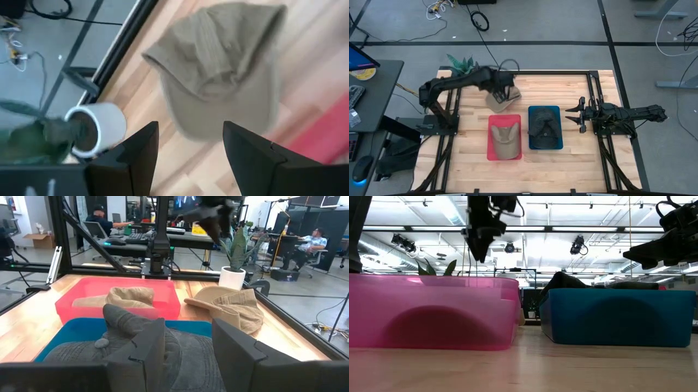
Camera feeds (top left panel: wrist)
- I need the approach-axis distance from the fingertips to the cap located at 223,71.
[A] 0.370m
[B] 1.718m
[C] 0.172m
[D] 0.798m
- C
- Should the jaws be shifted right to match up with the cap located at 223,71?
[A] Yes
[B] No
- A
